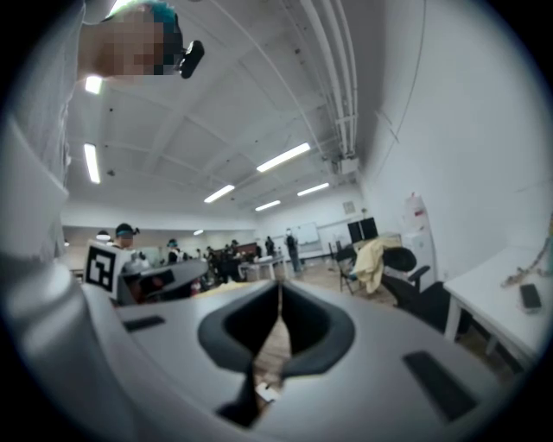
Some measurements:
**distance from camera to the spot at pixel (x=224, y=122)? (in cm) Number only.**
224

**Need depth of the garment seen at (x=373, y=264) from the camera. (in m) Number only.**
0.56

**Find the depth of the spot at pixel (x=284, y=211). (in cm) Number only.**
653

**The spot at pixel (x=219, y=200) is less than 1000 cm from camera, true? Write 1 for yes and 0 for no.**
1

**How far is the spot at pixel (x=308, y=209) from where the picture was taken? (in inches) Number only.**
239

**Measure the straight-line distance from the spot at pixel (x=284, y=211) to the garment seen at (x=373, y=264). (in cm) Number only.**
601

